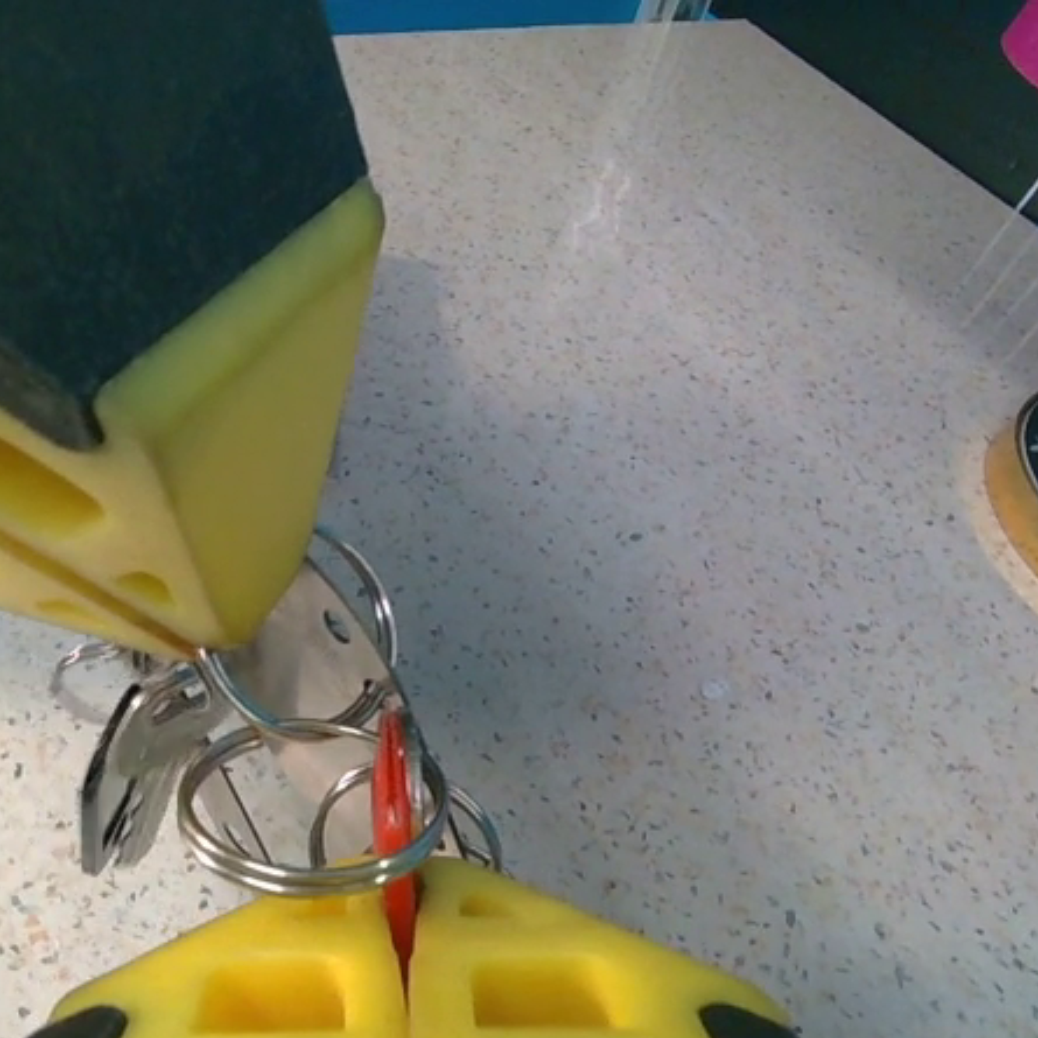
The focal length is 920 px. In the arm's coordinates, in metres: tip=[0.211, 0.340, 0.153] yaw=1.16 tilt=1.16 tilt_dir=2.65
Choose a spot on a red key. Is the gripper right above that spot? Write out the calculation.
Red key: pixel (393, 803)
Spot straight below the gripper: (408, 908)
Gap right in the image ≈ -0.004 m
Gap up in the image ≈ 0.005 m
Image right, in the arm's axes = (cos(yaw), sin(yaw)) = (cos(1.16), sin(1.16)) = (0.399, 0.917)
Image up, in the arm's axes = (-sin(yaw), cos(yaw)) = (-0.917, 0.399)
Move = gap right * image right + gap up * image up = -0.004 * (0.399, 0.917) + 0.005 * (-0.917, 0.399) = (-0.006, -0.002) m
New position = tip + move = (0.211, 0.340) + (-0.006, -0.002) = (0.205, 0.338) m
Length of the move = sqrt((-0.006)^2 + (-0.002)^2) = 0.006 m
Lined up (within 0.02 m)? 0.006 < 0.02, so yes
